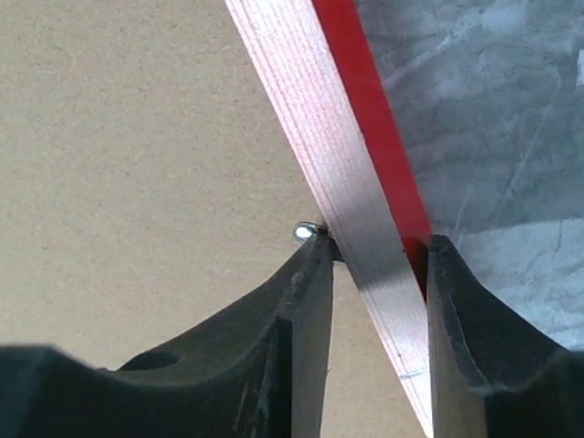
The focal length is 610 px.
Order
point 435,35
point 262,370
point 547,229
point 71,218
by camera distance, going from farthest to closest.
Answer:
point 71,218 → point 547,229 → point 435,35 → point 262,370

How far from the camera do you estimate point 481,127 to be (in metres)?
0.130

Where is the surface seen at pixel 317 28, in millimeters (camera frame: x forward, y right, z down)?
(122, 5, -39)

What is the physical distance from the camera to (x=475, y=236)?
0.151 metres

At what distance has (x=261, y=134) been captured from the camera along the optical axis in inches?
5.83

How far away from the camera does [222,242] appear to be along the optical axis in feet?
0.582

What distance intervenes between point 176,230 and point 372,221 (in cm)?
6.1

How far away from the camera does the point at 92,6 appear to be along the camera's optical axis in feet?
0.458

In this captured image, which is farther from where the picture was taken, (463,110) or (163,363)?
(463,110)

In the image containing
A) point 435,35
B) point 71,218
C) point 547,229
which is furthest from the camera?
point 71,218

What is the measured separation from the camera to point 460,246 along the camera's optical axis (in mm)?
155

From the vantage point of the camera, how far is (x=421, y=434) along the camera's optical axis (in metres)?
0.217

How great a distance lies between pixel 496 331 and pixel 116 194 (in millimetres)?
123

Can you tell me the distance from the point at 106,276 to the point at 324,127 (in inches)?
3.91

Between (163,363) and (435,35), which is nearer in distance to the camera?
(163,363)

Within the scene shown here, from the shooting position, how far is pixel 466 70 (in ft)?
0.400

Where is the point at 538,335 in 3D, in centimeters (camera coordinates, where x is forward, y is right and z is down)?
(8.1, 3.4, 1.6)

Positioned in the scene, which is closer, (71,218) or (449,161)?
(449,161)

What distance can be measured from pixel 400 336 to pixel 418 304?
0.015 meters

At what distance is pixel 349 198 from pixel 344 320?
0.177 feet

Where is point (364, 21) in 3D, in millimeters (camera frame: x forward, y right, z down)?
(122, 15, -41)

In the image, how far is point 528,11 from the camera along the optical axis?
0.110 m

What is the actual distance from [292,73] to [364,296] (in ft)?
0.210
